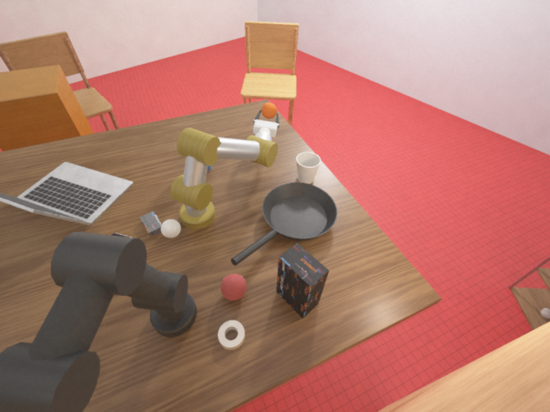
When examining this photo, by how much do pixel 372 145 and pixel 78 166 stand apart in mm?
2276

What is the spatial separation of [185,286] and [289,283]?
0.778 feet

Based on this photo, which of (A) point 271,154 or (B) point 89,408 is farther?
(A) point 271,154

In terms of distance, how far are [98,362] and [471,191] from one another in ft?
8.55

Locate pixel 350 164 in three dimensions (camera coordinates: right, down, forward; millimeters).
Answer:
(634, -350, 2448)

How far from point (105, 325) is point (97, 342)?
3.8cm

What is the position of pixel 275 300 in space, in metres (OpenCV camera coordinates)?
(0.001, 0.249, 0.764)

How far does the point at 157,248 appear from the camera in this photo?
863 mm

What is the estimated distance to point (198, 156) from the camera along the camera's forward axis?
78.2 centimetres

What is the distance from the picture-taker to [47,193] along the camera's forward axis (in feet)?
3.23

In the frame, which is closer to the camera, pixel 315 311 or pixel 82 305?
pixel 82 305

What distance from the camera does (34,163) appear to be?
1.10m

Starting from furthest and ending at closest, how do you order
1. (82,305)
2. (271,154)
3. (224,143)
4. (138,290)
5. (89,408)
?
(271,154)
(224,143)
(89,408)
(138,290)
(82,305)

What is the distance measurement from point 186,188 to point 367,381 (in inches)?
48.83

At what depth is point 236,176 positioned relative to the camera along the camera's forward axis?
1.09 metres

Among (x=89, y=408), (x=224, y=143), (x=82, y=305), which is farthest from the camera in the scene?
(x=224, y=143)

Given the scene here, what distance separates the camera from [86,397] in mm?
366

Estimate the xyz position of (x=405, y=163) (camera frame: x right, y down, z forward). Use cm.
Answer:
(111.2, -36.7, 248.1)

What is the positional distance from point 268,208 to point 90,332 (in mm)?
642

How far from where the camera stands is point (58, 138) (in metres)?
1.53

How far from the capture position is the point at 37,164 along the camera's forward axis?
1.10 metres

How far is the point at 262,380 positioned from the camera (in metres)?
0.64

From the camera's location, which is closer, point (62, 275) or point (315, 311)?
point (62, 275)
